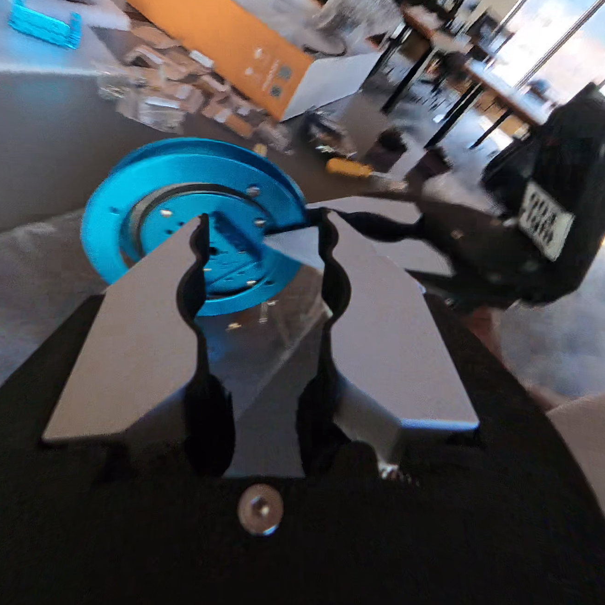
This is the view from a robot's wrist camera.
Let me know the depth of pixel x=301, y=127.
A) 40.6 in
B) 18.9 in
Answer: B
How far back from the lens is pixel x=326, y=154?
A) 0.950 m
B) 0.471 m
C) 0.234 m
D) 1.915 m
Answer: B
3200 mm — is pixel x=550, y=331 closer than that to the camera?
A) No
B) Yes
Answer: B
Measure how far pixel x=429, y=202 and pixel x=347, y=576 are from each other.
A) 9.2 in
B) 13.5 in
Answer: A
